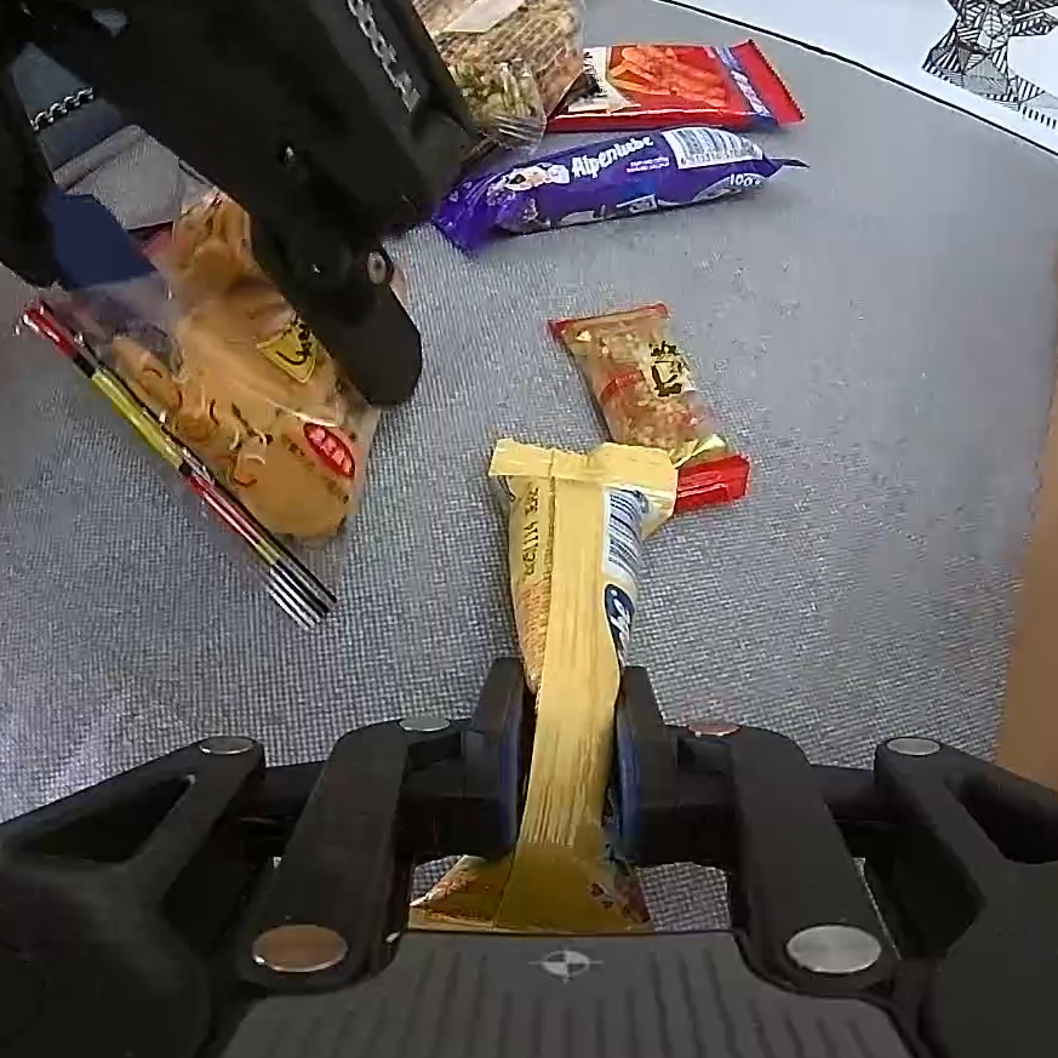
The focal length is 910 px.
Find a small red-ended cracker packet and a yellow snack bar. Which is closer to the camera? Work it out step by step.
Small red-ended cracker packet: at (648, 400), depth ≈ 21.1 cm
Yellow snack bar: at (570, 581), depth ≈ 14.3 cm
Comparison: 14.3 < 21.1
Answer: yellow snack bar
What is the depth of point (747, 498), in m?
0.213
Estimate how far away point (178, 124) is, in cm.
11.3
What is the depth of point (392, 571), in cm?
19.1
